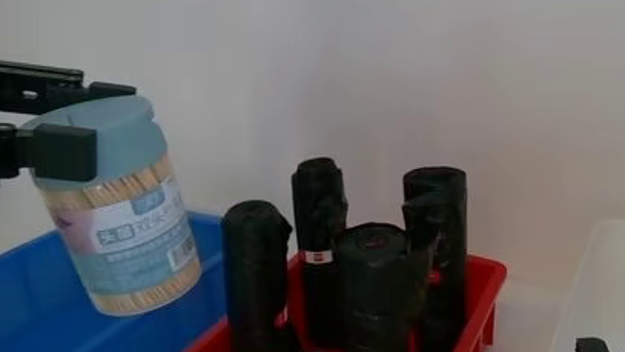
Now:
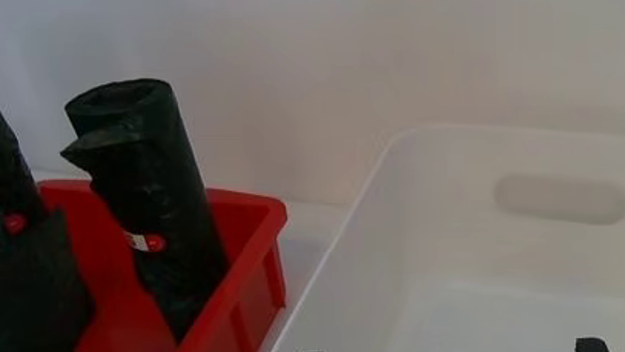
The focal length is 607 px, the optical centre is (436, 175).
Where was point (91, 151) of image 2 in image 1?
[417, 208]
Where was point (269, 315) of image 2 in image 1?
[483, 349]
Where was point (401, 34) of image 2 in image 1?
[593, 155]
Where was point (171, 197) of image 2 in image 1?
[452, 246]
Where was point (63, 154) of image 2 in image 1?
[402, 208]
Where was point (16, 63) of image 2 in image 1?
[294, 151]
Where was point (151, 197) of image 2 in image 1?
[441, 244]
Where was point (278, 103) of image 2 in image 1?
[487, 197]
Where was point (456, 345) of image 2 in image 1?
out of view
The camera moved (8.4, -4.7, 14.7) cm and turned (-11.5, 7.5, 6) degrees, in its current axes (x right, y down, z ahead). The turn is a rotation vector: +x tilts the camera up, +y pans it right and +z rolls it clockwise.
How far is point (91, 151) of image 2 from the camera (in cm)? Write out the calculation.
Match in image 1: (417, 208)
Lens distortion: small
With the camera's turn undone = (417, 208) rotated by (11.5, -7.5, -6) degrees = (333, 91)
Disparity in x = 333 - 91 = 242 px
Pixels from centre = 333 - 436 = -103 px
Depth = (focal length · move right - pixels from centre · move ahead) / disparity = (607 · 8.4 - (-103) · 14.7) / 242 = (5098.8 - (-1514.1)) / 242 = 6612.9 / 242 = 27.3 cm
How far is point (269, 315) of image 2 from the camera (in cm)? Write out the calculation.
Match in image 1: (483, 349)
Lens distortion: small
With the camera's turn undone = (483, 349) rotated by (11.5, -7.5, -6) degrees = (414, 221)
Disparity in x = 414 - 269 = 145 px
Pixels from centre = 414 - 436 = -22 px
Depth = (focal length · move right - pixels from centre · move ahead) / disparity = (607 · 8.4 - (-22) · 14.7) / 145 = (5098.8 - (-323.4)) / 145 = 5422.2 / 145 = 37.4 cm
